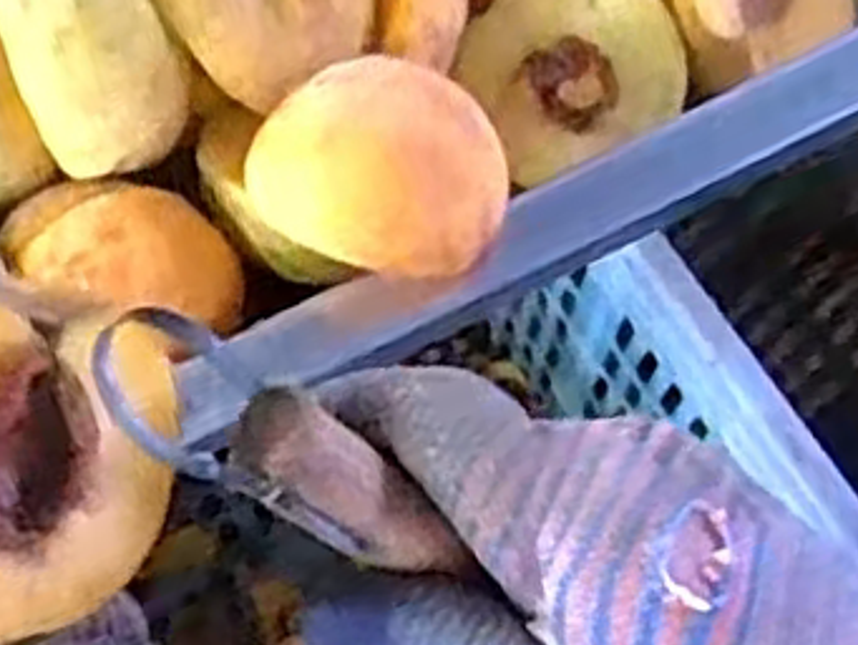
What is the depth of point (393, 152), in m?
0.36
